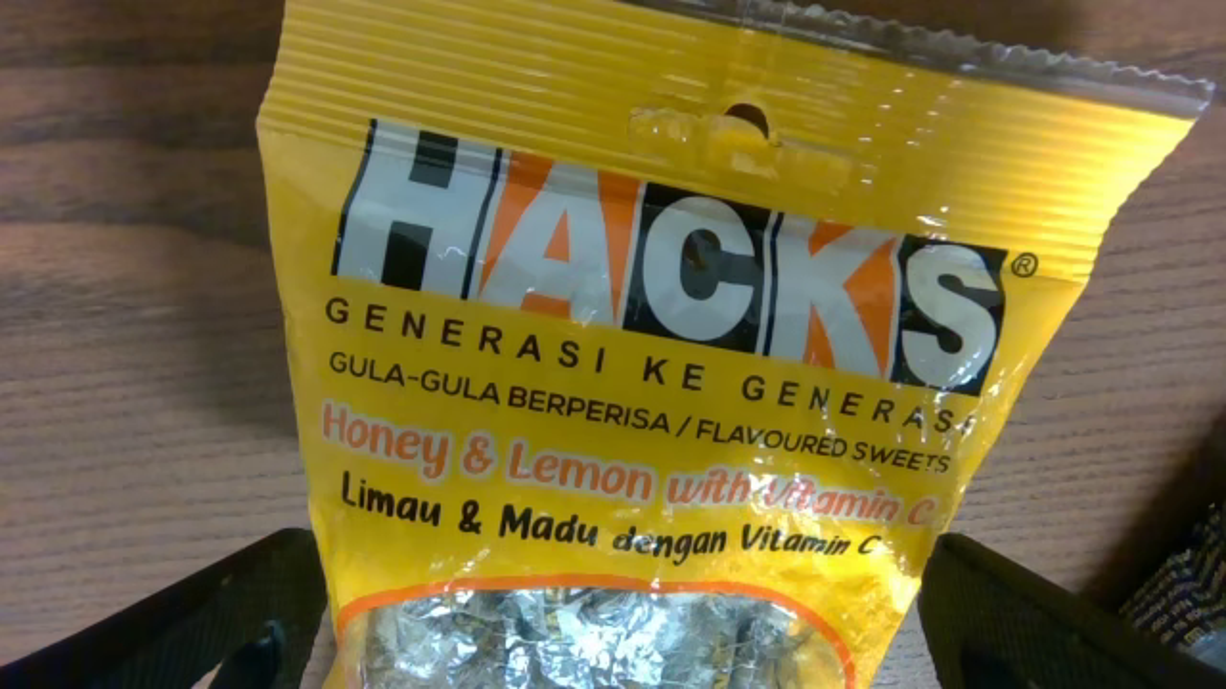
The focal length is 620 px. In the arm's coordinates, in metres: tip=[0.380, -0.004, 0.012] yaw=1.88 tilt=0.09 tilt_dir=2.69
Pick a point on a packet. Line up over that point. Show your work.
Packet: pixel (686, 232)
Where the gripper would land: (612, 565)
Gap right in the picture ≈ 0.009 m
Gap up in the picture ≈ 0.051 m
Picture right, in the arm's axes = (cos(yaw), sin(yaw)) = (cos(1.88), sin(1.88)) = (-0.304, 0.953)
Picture up, in the arm's axes = (-sin(yaw), cos(yaw)) = (-0.953, -0.304)
Move = gap right · picture right + gap up · picture up = 0.009 · (-0.304, 0.953) + 0.051 · (-0.953, -0.304) = (-0.051, -0.007) m
Target = tip + move = (0.380, -0.004) + (-0.051, -0.007) = (0.329, -0.011) m
Distance to move = √((-0.051)² + (-0.007)²) = 0.051 m
Lined up already (within 0.02 m)? 0.051 ≥ 0.02, so no
